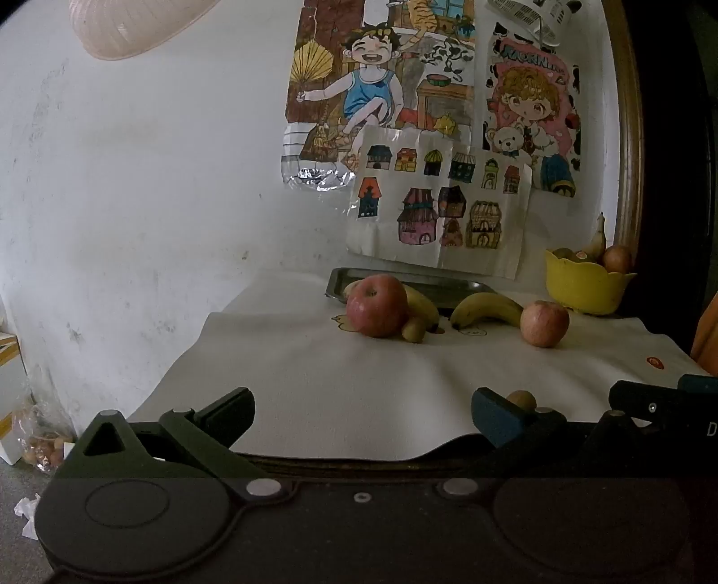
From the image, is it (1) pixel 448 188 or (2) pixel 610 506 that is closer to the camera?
(2) pixel 610 506

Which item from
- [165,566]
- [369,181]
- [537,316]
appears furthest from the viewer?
[369,181]

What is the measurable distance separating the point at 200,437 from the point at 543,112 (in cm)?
82.7

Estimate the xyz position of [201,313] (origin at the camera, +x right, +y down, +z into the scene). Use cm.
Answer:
(-35.2, 0.9, 67.6)

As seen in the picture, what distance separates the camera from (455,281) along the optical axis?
67.0 cm

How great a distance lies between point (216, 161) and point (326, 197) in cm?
24.4

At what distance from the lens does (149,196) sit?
59.5cm

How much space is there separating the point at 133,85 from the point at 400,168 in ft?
2.177

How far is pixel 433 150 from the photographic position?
0.601 meters

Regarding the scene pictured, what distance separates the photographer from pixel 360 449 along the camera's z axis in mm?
200

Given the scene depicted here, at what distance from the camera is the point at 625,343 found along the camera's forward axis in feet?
1.384

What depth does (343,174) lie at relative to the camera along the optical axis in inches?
24.19

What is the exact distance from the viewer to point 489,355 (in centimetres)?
35.8

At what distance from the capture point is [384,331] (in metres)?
0.369

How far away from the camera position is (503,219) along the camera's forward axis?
2.139 feet

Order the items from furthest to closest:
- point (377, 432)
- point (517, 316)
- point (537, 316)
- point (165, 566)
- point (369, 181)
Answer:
point (369, 181), point (517, 316), point (537, 316), point (377, 432), point (165, 566)

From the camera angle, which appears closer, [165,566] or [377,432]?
[165,566]

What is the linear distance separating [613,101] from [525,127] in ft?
0.960

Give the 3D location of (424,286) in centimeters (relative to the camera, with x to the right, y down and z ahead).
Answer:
(11.8, -4.3, 64.1)

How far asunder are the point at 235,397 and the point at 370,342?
0.251 metres

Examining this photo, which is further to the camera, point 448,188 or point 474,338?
point 448,188

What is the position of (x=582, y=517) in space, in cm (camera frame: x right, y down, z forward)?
(3.9, 3.7, 4.2)

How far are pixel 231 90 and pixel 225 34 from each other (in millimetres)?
157
